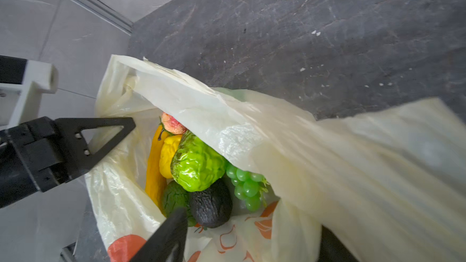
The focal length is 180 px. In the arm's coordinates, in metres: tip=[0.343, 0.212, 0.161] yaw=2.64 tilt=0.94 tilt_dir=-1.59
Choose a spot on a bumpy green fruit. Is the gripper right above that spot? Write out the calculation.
Bumpy green fruit: at (197, 167)
Where the gripper would land: (309, 194)
Gap right in the image ≈ -0.103 m
Gap up in the image ≈ 0.030 m
Image right, in the arm's axes = (cos(yaw), sin(yaw)) = (cos(2.64), sin(2.64)) = (-0.877, 0.481)
Image up, in the arm's axes = (-sin(yaw), cos(yaw)) = (-0.481, -0.877)
Move = gap right * image right + gap up * image up = -0.103 * (-0.877, 0.481) + 0.030 * (-0.481, -0.877) = (0.076, -0.076) m
Target = tip + move = (0.343, 0.212) + (0.076, -0.076) = (0.419, 0.136) m
Length of the move = sqrt(0.076^2 + (-0.076)^2) = 0.107 m
Lined up (within 0.02 m)? 0.107 >= 0.02, so no
